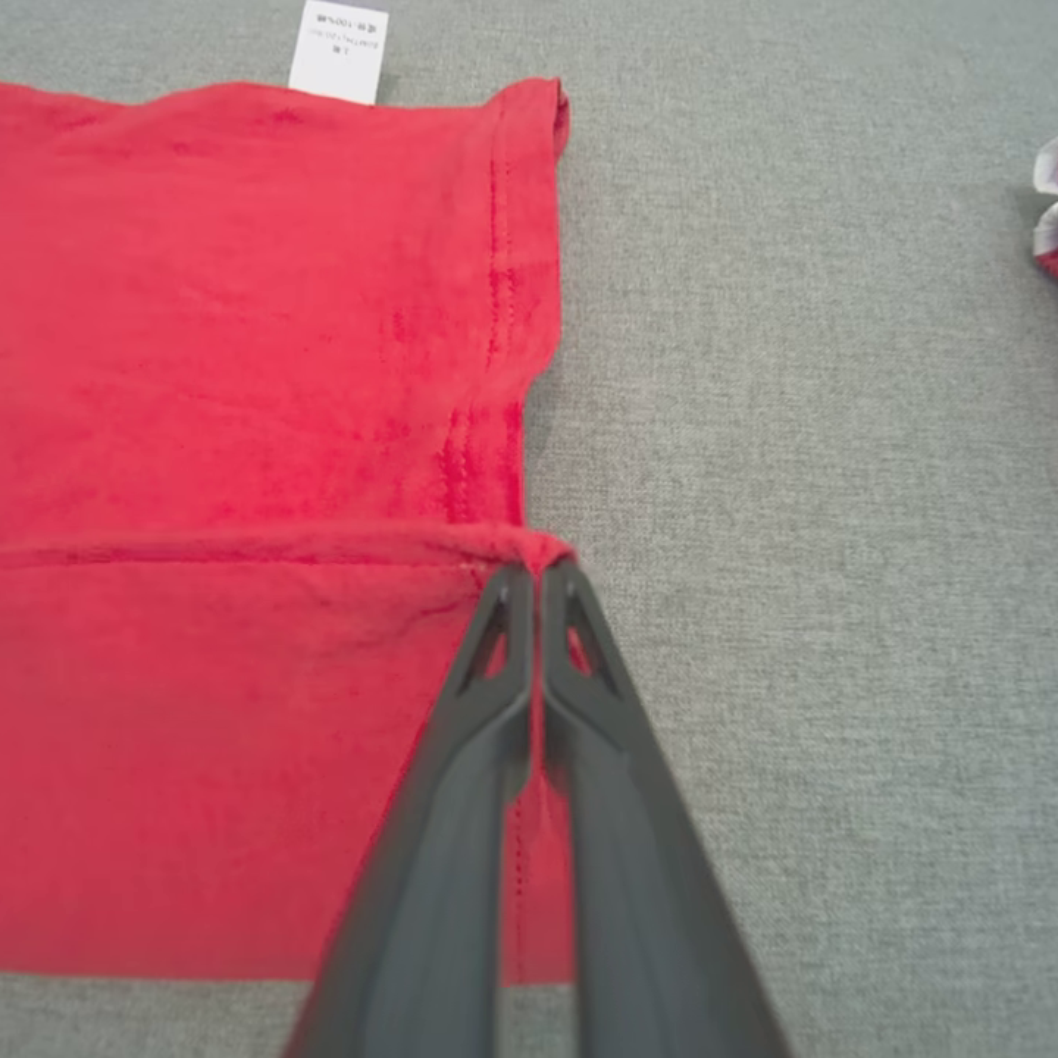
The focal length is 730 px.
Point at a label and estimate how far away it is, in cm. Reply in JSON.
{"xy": [356, 53], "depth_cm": 22.2}
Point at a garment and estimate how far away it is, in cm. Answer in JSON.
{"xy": [62, 365], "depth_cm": 18.0}
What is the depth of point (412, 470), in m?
0.16
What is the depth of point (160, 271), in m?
0.19
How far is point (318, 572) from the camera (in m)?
0.14
